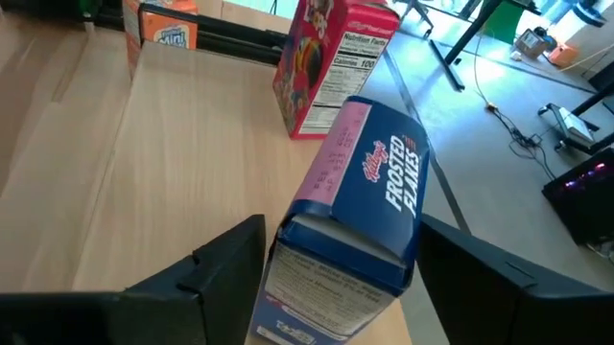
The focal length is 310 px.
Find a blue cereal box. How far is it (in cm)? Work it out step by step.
Pixel: (340, 263)
Opposite edges: (290, 207), (413, 259)
Apparent span = √((413 − 290)² + (259 − 207)²) = 134 px
Actual span ≈ 3.8 cm
Depth = focal length × actual span / apparent span = 310 × 3.8 / 134 = 8.8 cm
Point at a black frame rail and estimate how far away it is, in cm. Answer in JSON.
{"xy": [224, 37], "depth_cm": 55.3}
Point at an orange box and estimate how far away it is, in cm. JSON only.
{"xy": [165, 30], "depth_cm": 37.3}
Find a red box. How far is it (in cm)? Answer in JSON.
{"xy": [342, 30], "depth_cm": 19.5}
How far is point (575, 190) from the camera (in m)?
2.076
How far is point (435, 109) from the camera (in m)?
2.388
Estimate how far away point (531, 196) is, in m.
2.150
